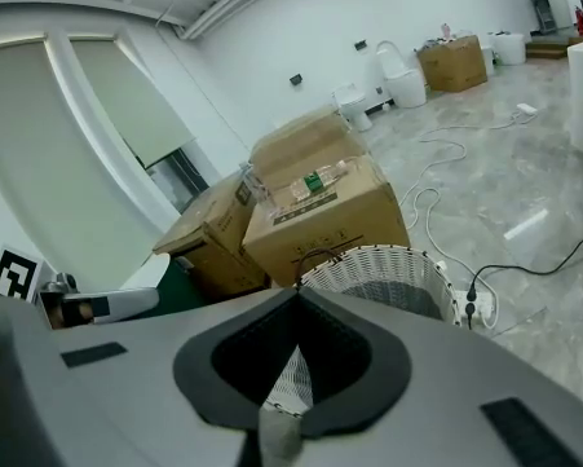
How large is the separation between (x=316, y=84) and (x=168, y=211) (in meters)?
2.635

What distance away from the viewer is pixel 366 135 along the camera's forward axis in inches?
80.08

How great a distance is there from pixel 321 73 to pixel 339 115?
229.4 cm

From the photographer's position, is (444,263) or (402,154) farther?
(402,154)

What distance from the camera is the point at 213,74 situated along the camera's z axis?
7.666ft

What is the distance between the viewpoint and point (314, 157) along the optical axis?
86.3 centimetres

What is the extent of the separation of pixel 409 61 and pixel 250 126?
107.68 inches

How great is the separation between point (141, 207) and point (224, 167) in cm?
103.6

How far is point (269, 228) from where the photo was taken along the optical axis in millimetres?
702

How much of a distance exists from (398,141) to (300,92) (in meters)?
1.816

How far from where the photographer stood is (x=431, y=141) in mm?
1258

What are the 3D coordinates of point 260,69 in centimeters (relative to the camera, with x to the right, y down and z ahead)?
(-50.7, -243.4, 228.3)

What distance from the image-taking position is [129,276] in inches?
44.87

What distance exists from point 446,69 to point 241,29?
9.806 ft

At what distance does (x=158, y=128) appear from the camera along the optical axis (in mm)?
1616

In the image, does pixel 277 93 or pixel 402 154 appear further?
pixel 277 93

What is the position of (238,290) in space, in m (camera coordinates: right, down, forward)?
(-0.303, 0.331, 1.120)

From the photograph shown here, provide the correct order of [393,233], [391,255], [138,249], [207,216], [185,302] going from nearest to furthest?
[391,255] → [393,233] → [185,302] → [207,216] → [138,249]

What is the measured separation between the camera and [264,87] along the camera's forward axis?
2456 millimetres

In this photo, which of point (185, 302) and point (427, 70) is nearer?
point (185, 302)

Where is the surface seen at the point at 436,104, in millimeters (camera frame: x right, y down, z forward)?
(1747, -1475, 1653)

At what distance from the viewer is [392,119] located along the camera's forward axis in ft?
6.520

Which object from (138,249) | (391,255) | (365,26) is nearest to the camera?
(391,255)
